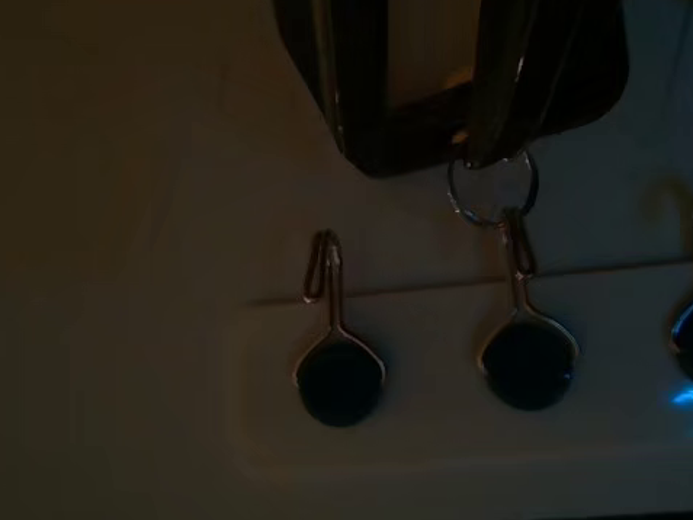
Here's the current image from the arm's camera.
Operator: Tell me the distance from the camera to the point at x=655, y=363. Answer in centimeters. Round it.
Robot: The camera is 13 cm from the point at x=655, y=363.
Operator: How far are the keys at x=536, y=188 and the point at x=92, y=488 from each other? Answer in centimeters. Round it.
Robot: 14 cm
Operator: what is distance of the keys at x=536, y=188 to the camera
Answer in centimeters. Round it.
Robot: The camera is 13 cm from the keys at x=536, y=188.
